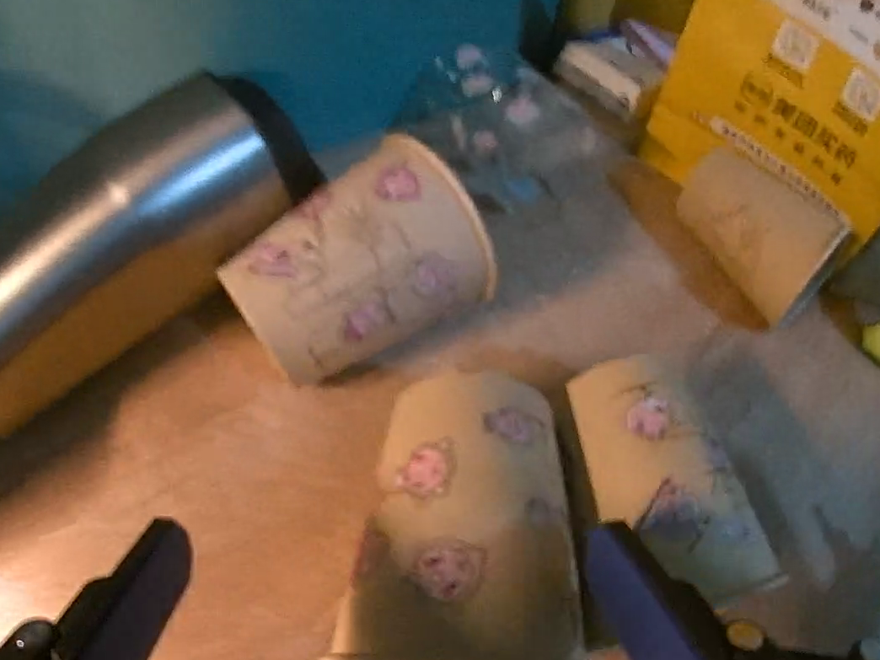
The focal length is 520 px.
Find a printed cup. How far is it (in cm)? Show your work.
Location: (387, 250)
Opposite edges: (266, 346), (468, 195)
Apparent span = √((468 - 266)² + (346 - 195)²) = 252 px
Real span ≈ 8.1 cm
Depth = focal length × real span / apparent span = 520 × 8.1 / 252 = 16.7 cm
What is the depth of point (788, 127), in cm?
18.0
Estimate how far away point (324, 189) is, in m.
0.167
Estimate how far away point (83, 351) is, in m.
0.167
